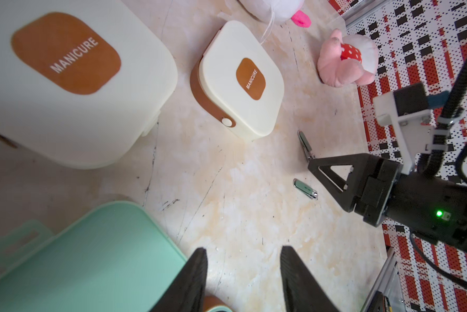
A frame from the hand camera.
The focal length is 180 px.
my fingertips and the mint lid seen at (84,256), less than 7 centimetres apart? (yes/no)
no
